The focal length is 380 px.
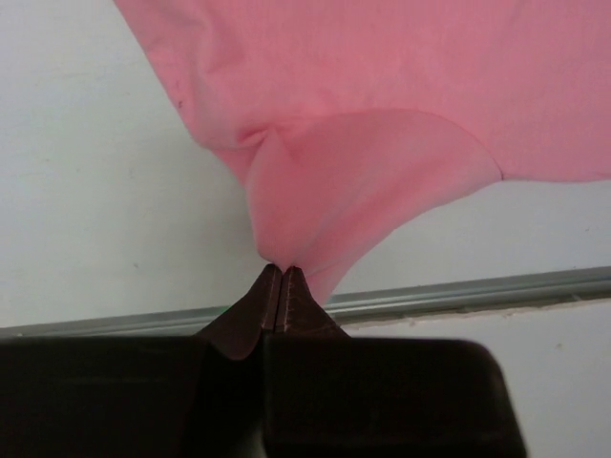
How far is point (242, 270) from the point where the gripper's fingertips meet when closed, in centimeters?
13.4

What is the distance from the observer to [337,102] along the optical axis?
0.700 feet

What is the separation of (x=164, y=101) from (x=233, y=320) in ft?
0.556

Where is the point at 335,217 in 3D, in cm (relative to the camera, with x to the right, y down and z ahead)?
(2.3, -0.9, 22.9)

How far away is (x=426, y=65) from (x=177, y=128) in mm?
147

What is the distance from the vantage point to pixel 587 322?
31.7cm

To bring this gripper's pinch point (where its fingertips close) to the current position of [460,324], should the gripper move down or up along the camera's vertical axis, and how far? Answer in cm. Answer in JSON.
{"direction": "down", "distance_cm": 6.0}

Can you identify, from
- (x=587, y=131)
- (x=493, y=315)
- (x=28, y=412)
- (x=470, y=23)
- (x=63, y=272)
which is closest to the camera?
(x=28, y=412)

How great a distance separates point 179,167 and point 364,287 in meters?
0.160

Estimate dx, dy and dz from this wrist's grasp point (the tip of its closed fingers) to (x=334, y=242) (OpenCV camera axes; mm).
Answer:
(28, -10, 83)

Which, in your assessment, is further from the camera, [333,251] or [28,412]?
[333,251]

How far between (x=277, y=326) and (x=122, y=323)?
25.7 centimetres

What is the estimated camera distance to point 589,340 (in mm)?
328

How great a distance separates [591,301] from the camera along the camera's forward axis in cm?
30.7

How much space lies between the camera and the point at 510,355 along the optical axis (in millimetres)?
331

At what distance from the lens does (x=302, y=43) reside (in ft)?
0.652

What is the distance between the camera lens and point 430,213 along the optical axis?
0.260m

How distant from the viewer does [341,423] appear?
0.097ft

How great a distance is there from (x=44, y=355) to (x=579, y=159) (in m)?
0.290

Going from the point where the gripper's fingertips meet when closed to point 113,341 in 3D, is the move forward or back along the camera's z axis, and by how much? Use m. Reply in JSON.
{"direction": "back", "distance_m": 0.115}

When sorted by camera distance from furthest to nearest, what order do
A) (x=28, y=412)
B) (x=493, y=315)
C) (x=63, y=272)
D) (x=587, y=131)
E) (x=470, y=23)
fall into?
(x=493, y=315) > (x=63, y=272) > (x=587, y=131) > (x=470, y=23) > (x=28, y=412)

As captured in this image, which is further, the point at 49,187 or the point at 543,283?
the point at 543,283

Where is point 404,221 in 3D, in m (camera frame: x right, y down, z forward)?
(0.067, -0.007, 0.238)

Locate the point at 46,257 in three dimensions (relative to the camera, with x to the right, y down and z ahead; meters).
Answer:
(-0.179, 0.017, 0.264)

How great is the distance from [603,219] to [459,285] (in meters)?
0.110

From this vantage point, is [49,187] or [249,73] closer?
[249,73]

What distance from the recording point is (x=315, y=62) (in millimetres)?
203
